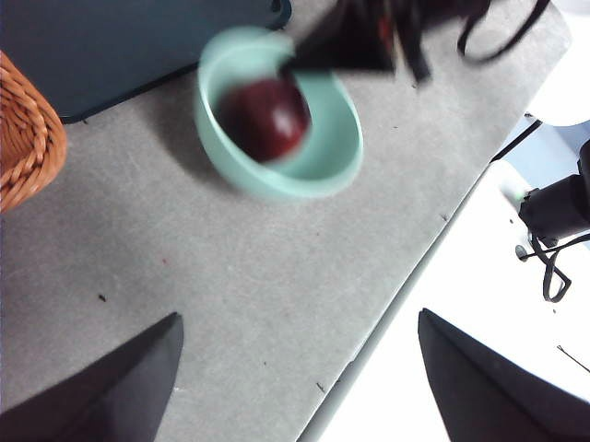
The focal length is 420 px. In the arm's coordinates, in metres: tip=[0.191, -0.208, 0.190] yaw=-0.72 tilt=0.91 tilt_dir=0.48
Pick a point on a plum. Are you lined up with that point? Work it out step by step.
Plum: at (264, 118)
Spot straight below the gripper: (190, 384)
Gap right in the image: about 0.017 m
Gap up in the image: about 0.165 m
Image right, in the arm's axes = (cos(yaw), sin(yaw)) = (cos(-0.72), sin(-0.72)) = (0.752, -0.659)
Image up, in the arm's axes = (-sin(yaw), cos(yaw)) = (0.659, 0.752)
Move = gap right * image right + gap up * image up = 0.017 * (0.752, -0.659) + 0.165 * (0.659, 0.752) = (0.122, 0.113) m
Goal = tip + move = (0.191, -0.208) + (0.122, 0.113) = (0.313, -0.095) m
Length of the move = sqrt(0.122^2 + 0.113^2) = 0.166 m
Lined up (within 0.02 m)? 0.166 >= 0.02, so no
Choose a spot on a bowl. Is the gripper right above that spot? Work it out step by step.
Bowl: at (324, 167)
Spot straight below the gripper: (190, 384)
Gap right in the image: about 0.080 m
Gap up in the image: about 0.163 m
Image right, in the arm's axes = (cos(yaw), sin(yaw)) = (cos(-0.72), sin(-0.72)) = (0.752, -0.659)
Image up, in the arm's axes = (-sin(yaw), cos(yaw)) = (0.659, 0.752)
Move = gap right * image right + gap up * image up = 0.080 * (0.752, -0.659) + 0.163 * (0.659, 0.752) = (0.168, 0.070) m
Goal = tip + move = (0.191, -0.208) + (0.168, 0.070) = (0.359, -0.138) m
Length of the move = sqrt(0.168^2 + 0.070^2) = 0.182 m
Lined up (within 0.02 m)? 0.182 >= 0.02, so no
